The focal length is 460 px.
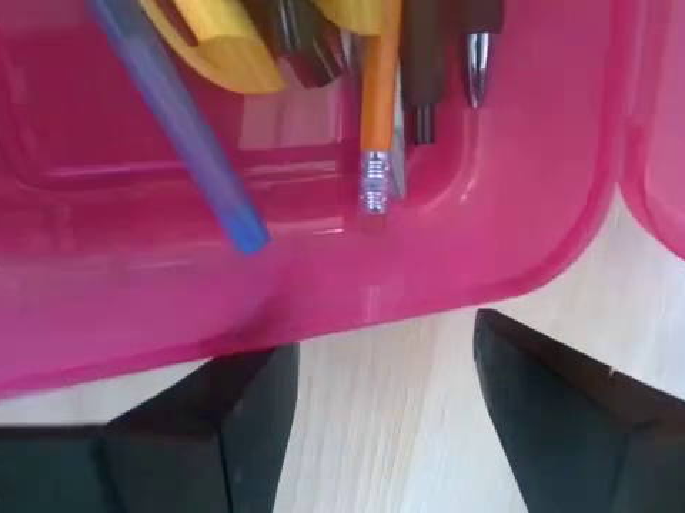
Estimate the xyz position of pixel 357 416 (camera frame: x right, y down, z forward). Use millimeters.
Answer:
(4, 46, 132)

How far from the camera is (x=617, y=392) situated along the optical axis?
6.7 centimetres

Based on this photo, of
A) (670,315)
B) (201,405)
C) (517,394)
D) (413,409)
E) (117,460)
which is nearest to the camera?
(117,460)

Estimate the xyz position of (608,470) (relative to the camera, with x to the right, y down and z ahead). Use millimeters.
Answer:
(35, 28, 61)

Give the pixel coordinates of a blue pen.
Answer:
(180, 130)

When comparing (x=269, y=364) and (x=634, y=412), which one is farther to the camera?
(x=269, y=364)

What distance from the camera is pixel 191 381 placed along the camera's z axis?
0.231ft

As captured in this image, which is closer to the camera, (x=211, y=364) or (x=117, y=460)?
(x=117, y=460)

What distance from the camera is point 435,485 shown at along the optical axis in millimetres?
149

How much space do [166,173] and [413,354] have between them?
0.081m

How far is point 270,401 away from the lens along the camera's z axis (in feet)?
0.278

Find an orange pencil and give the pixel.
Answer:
[377, 100]

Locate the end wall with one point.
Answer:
[364,305]

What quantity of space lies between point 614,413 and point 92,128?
4.08 inches

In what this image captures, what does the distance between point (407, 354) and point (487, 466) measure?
0.058m

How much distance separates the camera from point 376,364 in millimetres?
129

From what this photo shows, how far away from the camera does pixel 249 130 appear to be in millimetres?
101

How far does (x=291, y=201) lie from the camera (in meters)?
0.108

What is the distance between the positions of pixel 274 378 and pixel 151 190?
0.049 m

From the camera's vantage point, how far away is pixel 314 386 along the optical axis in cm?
12.5
